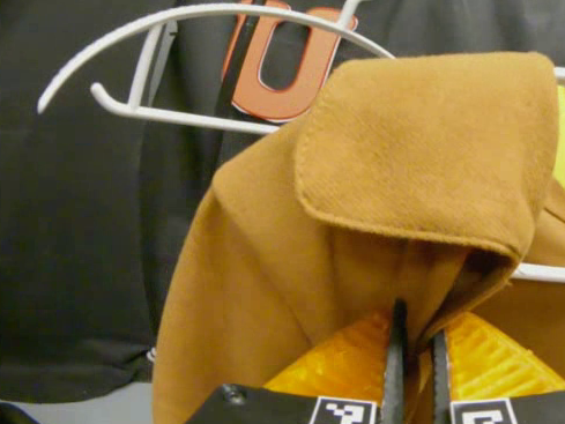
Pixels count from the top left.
In this picture, how far from the camera is the brown jacket at (288, 261)? 13.0 cm
Could you estimate how far the point at (344, 221) is from the camera? 9.4 cm
What's the length of the vector from the point at (504, 47) to the brown jacket at (288, 261)? 60.3 cm
Give me the range from the camera to the point at (220, 242). 14.7 cm
Assess if the point at (446, 332) is at a larger distance from the camera than the point at (117, 171). no
Determine whether the point at (121, 237) is located at a distance greater than 70 cm from the camera. yes
